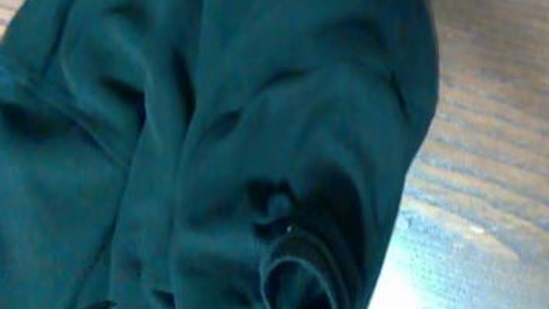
the point at 323,173 depth from viewpoint: 25.0 cm.
depth to the point at 372,281: 26.5 cm.
estimated depth of the point at 479,191: 25.2 cm.
viewer distance to the point at 189,118: 26.3 cm.
depth of the point at 365,187: 25.2 cm.
the point at 248,297 depth estimate: 23.6 cm.
the point at 222,103 depth (from camera): 25.6 cm.
straight-line distance the point at 365,187 to the point at 372,281: 5.3 cm.
